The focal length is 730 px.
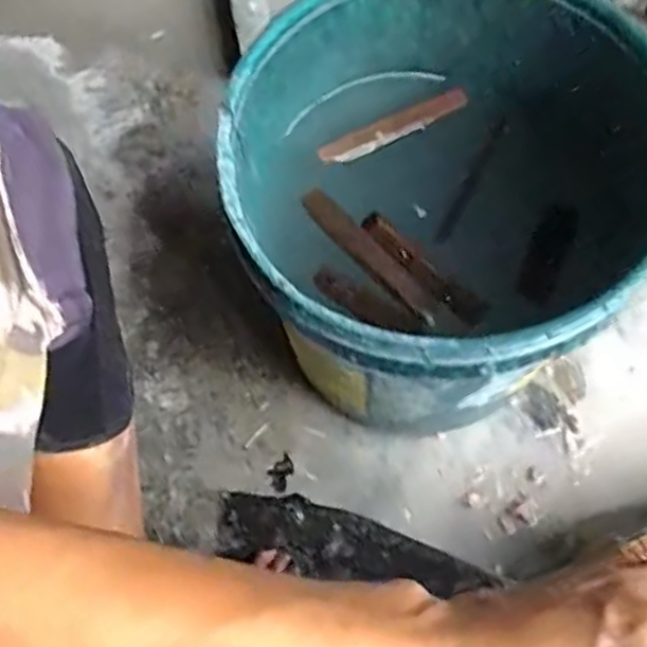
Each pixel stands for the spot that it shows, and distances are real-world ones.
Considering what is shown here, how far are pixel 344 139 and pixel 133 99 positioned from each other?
381 mm

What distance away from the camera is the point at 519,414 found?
740 mm

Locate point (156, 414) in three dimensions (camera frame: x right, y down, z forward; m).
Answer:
(-0.170, 0.092, 0.740)

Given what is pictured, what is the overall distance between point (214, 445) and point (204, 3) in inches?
22.63

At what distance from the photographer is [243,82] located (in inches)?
20.07

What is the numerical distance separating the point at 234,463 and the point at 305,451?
0.071 m

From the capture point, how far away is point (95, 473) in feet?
1.515

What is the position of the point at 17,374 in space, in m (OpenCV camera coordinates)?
(-0.164, 0.027, 0.390)

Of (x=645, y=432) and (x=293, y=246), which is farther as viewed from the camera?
(x=645, y=432)

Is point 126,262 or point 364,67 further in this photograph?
point 126,262

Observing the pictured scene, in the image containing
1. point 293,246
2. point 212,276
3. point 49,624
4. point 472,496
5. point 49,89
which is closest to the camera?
point 49,624

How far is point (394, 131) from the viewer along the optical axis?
0.619 metres

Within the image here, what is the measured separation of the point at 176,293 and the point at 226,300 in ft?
0.178

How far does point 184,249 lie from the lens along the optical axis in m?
0.792

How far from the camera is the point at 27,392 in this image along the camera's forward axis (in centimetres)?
39.6

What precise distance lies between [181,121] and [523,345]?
0.560 m

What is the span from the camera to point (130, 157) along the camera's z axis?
84.0 cm

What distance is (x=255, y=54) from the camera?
1.687ft

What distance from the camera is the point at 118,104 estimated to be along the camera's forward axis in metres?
0.876

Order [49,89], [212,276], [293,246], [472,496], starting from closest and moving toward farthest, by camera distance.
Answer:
[293,246], [472,496], [212,276], [49,89]

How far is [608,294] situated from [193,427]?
440mm

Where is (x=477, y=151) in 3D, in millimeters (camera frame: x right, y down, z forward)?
(129, -144, 620)

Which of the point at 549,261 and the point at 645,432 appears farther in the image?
the point at 645,432
